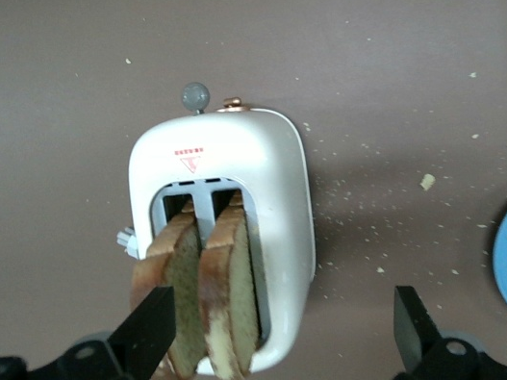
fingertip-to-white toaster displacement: left 73mm / up 49mm / forward 131mm
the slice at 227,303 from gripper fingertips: 82mm
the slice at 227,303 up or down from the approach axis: down
